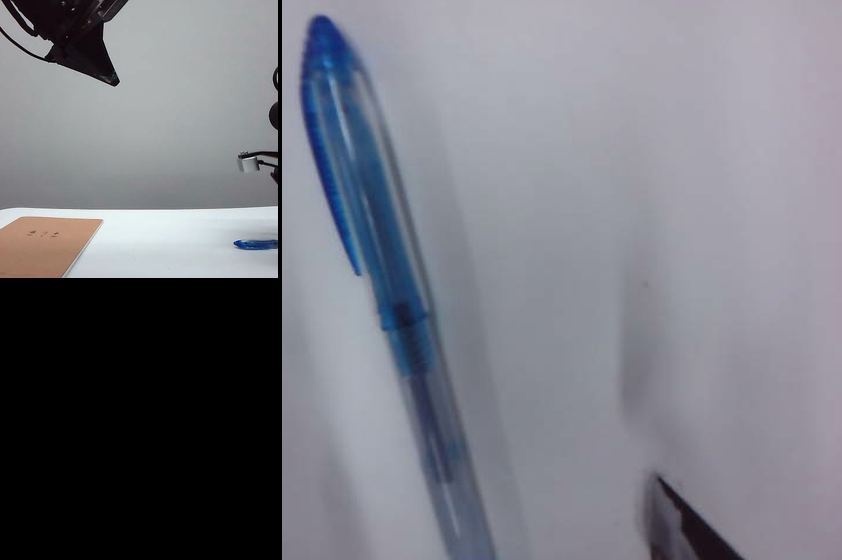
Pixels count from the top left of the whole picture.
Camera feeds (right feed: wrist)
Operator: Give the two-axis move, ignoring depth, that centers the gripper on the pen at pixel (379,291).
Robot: Approximately 1.8 centimetres left and 1.1 centimetres up.
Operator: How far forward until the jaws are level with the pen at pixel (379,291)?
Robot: 4.6 centimetres along the approach axis.
